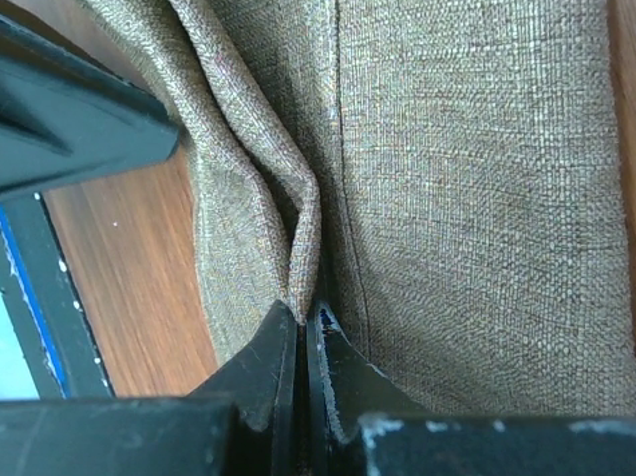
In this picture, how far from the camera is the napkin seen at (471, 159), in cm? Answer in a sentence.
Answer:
Measured from the camera, the napkin seen at (471, 159) is 11.7 centimetres away.
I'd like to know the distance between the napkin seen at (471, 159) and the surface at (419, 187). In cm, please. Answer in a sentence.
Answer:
The napkin seen at (471, 159) and the surface at (419, 187) are 1.5 centimetres apart.
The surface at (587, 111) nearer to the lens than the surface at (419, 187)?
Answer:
Yes
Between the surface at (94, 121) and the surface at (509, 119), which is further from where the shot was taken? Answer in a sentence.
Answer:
Between the surface at (509, 119) and the surface at (94, 121), the object deeper in the scene is the surface at (94, 121).
